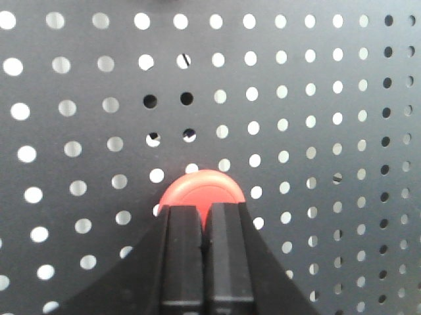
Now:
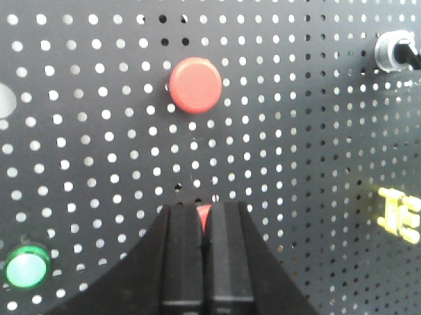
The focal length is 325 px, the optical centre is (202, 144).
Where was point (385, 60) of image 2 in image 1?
out of view
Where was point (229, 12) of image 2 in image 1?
[259, 76]
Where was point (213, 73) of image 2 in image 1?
[234, 190]
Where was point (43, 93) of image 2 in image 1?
out of view
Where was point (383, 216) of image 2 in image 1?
out of view
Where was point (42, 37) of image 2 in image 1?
out of view
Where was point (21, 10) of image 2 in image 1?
out of view
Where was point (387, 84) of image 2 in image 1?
out of view
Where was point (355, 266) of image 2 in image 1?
out of view
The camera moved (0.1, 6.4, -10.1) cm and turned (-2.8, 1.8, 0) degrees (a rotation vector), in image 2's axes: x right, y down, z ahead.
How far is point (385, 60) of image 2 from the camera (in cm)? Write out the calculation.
In image 1: out of view, so can't triangulate
Depth: about 30.9 cm
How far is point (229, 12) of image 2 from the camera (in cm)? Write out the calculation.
In image 1: (259, 76)
Lens distortion: small
With the camera's turn undone = (259, 76) rotated by (2.8, -1.8, 0) degrees = (249, 60)
Parallax in y = 60 - 12 = 48 px
Pixels from centre = 60 - 144 = -84 px
Depth = (focal length * move down - pixels from centre * move ahead) / parallax = (325 * 6.4 - (-84) * (-10.1)) / 48 = (2080 - 848.4) / 48 = 1231.6 / 48 = 25.7 cm
